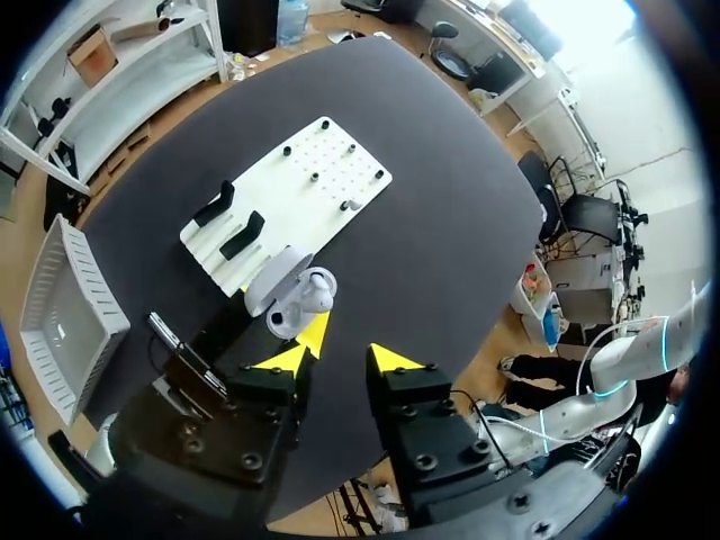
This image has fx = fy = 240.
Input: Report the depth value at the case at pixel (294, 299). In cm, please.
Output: 13.6 centimeters from the camera.
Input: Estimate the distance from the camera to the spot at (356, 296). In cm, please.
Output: Close to 33.2 centimeters.
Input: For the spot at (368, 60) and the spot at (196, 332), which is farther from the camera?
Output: I think the spot at (368, 60).
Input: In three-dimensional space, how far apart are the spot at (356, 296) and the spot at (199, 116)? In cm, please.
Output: Around 40.6 centimeters.
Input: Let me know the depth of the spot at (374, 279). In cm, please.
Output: The camera is 34.1 centimeters from the spot at (374, 279).
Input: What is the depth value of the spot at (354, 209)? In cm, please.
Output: Looks like 30.7 centimeters.
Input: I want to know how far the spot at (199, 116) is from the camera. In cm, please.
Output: Estimated at 29.8 centimeters.
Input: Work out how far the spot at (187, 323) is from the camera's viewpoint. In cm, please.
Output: 27.1 centimeters from the camera.
